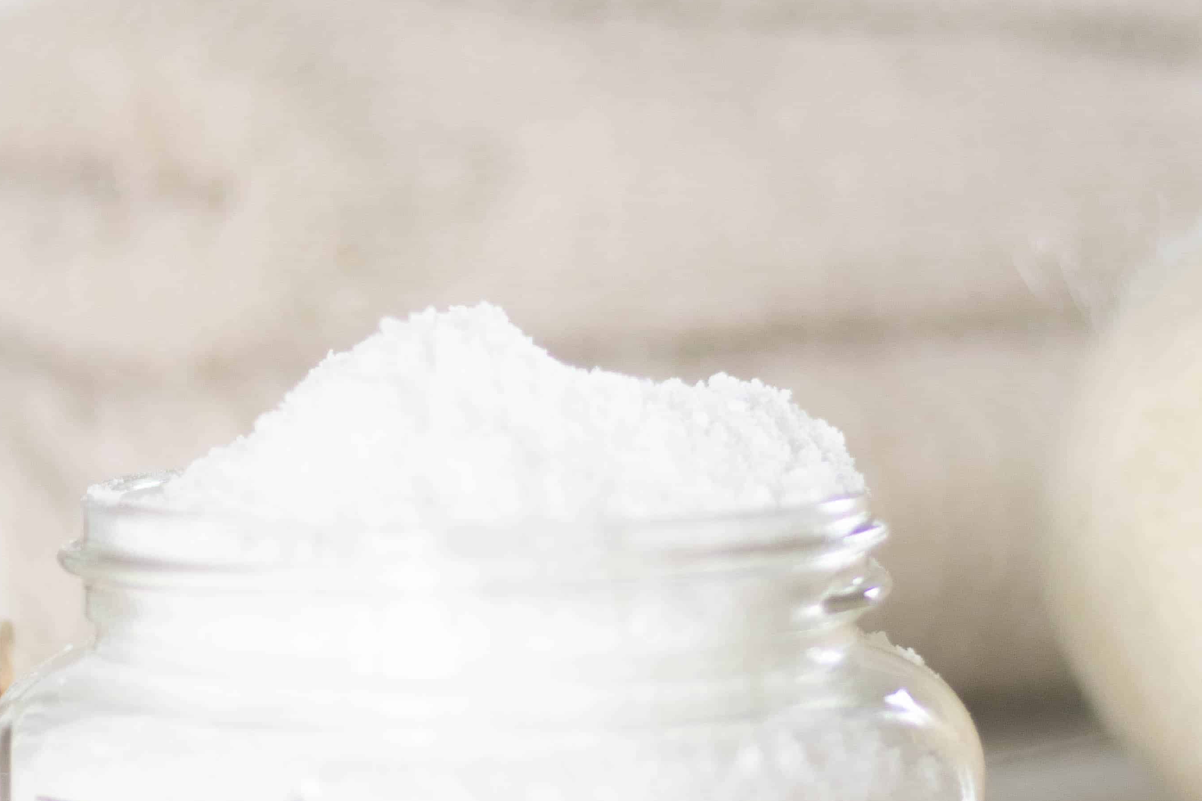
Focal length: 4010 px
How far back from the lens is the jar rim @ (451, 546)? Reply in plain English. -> Along the camera's viewing axis, the jar rim @ (451, 546) is 351 mm out.
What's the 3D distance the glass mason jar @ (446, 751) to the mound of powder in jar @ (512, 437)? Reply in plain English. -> The direct distance between the glass mason jar @ (446, 751) and the mound of powder in jar @ (512, 437) works out to 29 mm.
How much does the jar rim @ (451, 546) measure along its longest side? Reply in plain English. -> The longest visible dimension of the jar rim @ (451, 546) is 72 mm.
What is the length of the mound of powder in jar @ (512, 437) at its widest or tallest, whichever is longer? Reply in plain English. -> Measured end to end, the mound of powder in jar @ (512, 437) is approximately 60 mm.
